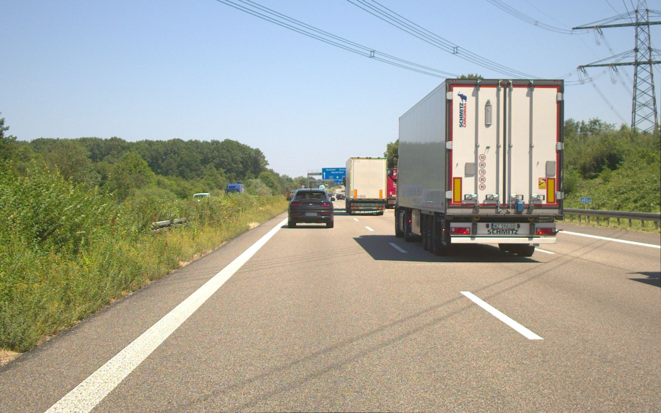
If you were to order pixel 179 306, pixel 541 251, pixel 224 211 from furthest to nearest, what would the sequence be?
pixel 224 211
pixel 541 251
pixel 179 306

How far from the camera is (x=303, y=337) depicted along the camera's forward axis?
12355 millimetres

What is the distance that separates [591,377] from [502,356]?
50.5 inches

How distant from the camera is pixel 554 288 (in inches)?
740

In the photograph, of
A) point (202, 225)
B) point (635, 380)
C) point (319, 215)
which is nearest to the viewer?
point (635, 380)

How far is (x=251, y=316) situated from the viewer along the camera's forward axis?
14445 mm

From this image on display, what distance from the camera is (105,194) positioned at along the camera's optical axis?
21563 mm

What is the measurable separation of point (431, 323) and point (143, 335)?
11.3ft

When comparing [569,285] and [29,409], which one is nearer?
[29,409]

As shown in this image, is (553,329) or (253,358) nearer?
(253,358)

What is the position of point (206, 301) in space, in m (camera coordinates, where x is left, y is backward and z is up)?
(1.67, -16.17, -1.35)

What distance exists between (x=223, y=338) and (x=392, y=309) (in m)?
3.65

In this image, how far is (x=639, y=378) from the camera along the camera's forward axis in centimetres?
969

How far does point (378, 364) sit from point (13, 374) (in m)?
3.12

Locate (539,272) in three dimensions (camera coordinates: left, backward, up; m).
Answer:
(-4.07, -22.72, -1.33)

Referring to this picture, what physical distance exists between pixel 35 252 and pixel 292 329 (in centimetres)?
312

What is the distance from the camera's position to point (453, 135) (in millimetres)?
26361

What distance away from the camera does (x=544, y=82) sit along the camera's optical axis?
24.7 metres

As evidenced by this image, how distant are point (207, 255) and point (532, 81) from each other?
8540 mm

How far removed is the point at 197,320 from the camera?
1393cm

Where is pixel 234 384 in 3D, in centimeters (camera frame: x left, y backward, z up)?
(74, -931, -143)

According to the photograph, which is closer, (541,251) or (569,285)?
(569,285)

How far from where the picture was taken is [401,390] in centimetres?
911
